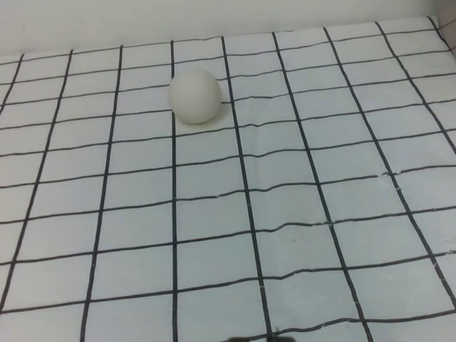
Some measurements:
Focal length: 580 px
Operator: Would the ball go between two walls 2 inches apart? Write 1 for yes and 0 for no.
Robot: 1
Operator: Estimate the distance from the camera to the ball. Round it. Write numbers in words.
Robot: seventeen inches
